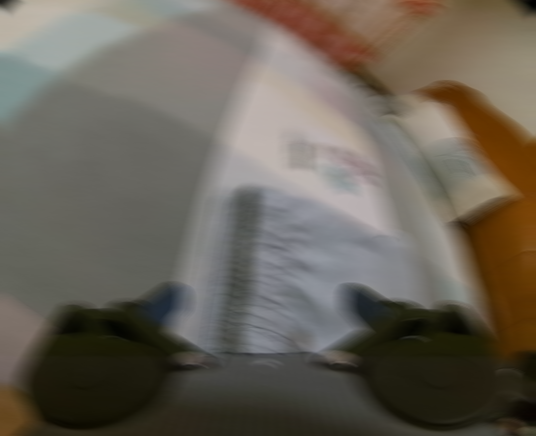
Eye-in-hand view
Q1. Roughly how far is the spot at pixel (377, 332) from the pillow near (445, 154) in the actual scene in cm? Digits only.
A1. 114.6

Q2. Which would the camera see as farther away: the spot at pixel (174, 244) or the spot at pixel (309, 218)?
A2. spot at pixel (309, 218)

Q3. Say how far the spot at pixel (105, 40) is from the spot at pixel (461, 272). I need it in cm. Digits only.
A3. 111.7

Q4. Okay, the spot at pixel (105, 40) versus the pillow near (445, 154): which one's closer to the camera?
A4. spot at pixel (105, 40)

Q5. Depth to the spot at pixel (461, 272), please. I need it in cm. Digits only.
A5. 66.0

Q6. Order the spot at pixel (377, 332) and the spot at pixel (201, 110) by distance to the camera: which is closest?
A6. spot at pixel (377, 332)

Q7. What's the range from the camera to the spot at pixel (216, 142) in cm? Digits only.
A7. 27.2

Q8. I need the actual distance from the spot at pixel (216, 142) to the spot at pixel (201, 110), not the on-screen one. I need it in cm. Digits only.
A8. 5.8

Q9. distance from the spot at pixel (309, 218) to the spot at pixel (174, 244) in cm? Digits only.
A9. 11.8

